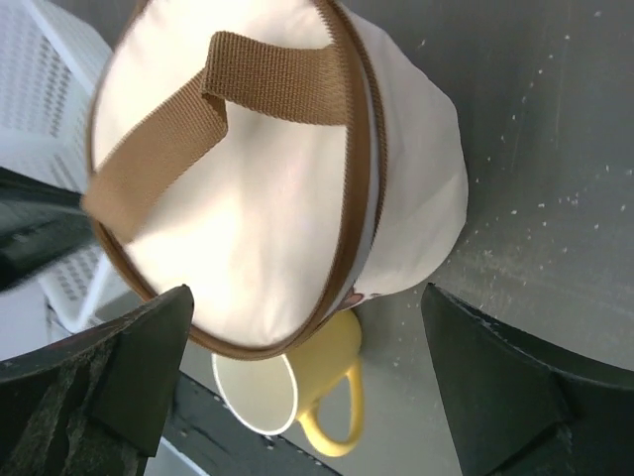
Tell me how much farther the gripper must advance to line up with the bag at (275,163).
0.027 m
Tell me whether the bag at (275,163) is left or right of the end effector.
left
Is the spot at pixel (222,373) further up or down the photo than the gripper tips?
down
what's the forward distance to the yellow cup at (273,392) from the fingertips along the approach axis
0.022 m
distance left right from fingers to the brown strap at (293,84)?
left 0.004 m
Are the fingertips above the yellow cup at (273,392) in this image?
yes
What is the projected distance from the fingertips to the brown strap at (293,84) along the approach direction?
0.038 m
